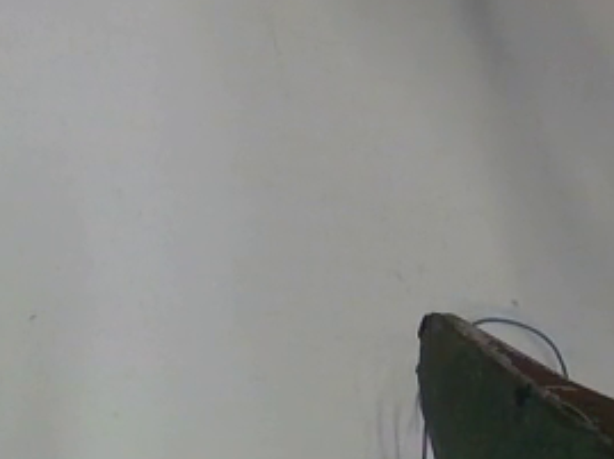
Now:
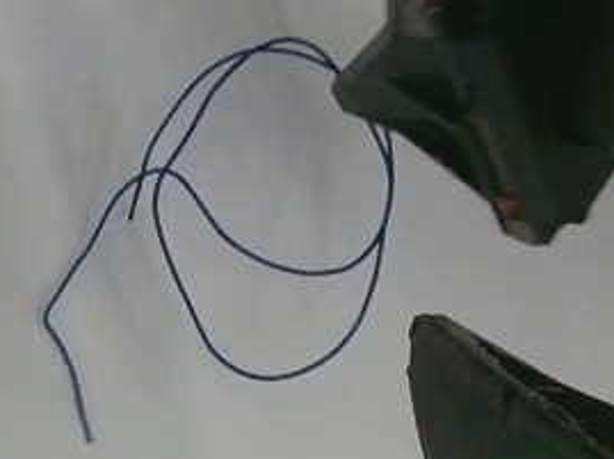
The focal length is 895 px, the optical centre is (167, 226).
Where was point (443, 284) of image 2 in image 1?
out of view
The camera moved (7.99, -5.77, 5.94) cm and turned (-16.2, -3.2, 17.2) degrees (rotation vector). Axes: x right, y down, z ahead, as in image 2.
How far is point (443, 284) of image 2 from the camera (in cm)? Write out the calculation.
Match in image 1: out of view, so can't triangulate
Depth ~ 37.1 cm
